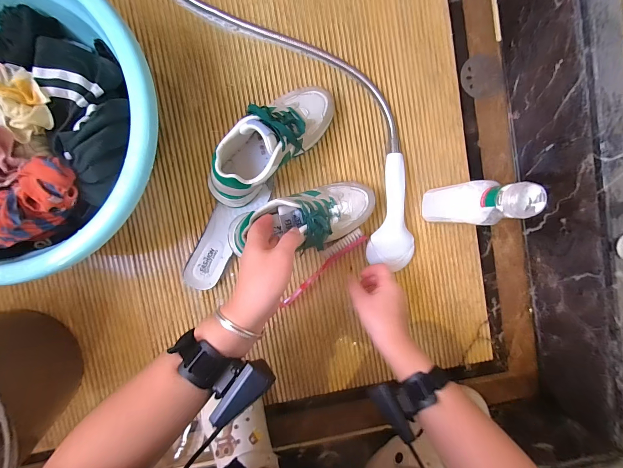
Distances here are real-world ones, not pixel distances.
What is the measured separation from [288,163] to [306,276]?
0.662ft

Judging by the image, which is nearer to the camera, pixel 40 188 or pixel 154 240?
pixel 40 188

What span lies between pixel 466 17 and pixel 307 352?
2.196 ft

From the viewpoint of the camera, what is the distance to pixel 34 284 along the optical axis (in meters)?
0.46

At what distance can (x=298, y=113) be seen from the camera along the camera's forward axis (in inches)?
16.65

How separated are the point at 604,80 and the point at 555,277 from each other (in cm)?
30.4

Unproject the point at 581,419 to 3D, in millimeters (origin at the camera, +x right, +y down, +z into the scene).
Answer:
(466, 320, 498)

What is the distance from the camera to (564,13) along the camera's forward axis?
0.40 metres

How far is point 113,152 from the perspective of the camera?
31.4 cm

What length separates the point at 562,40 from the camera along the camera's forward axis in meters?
0.41

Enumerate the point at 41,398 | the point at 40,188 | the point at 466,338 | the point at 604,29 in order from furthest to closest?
the point at 466,338, the point at 41,398, the point at 604,29, the point at 40,188

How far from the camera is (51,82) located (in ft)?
1.04

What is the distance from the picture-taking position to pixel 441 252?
0.52 metres

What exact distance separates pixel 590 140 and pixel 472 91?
0.20 m

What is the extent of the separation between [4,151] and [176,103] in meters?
0.23

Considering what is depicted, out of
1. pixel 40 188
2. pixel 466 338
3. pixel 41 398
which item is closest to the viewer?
pixel 40 188

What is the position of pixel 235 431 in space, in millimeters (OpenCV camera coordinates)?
(-122, 317, 450)

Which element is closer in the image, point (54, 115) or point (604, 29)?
point (54, 115)

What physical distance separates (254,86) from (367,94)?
0.639 ft

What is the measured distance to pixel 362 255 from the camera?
0.51 metres

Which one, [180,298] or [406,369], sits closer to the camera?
[406,369]

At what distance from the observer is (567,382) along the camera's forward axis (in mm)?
513

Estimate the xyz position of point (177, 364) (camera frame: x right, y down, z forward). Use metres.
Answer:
(-0.130, 0.126, 0.269)
